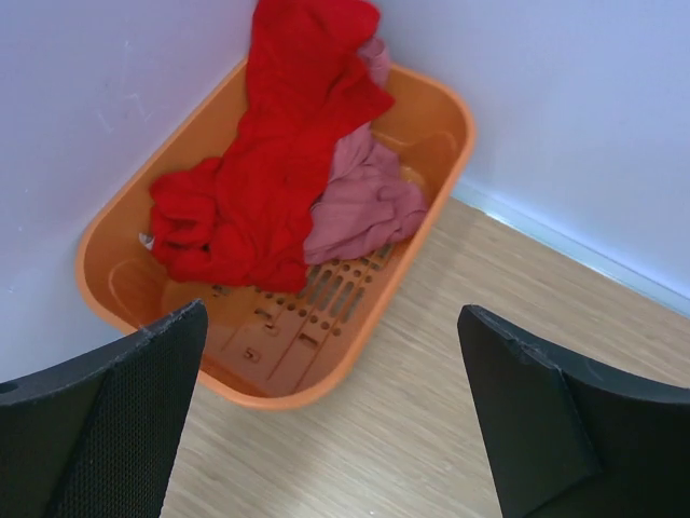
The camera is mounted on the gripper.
My fingers vs the dusty rose t-shirt located at column 372, row 200: how far apart, left to right, in cm? Right 4.0 cm.
My fingers vs the bright red t-shirt located at column 259, row 183: how far apart, left to right, in cm? Left 9.6 cm.
how far ahead along the gripper direction is the dusty rose t-shirt located at column 372, row 200
Measure in cm. Approx. 32.8 cm.
How far ahead along the tool axis is the bright red t-shirt located at column 259, row 183 from the TCP, in cm? Approx. 30.7 cm.
